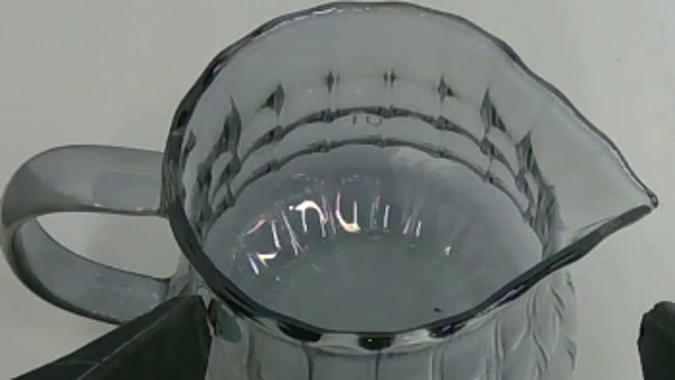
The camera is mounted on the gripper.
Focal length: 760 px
Q: lateral offset of the looped handle from the end effector's fingertips.
A. left by 6.4 cm
B. right by 6.4 cm
Answer:
A
Say the depth of the looped handle.
A. 15.3 cm
B. 8.8 cm
C. 26.6 cm
D. 5.0 cm
Answer:
A
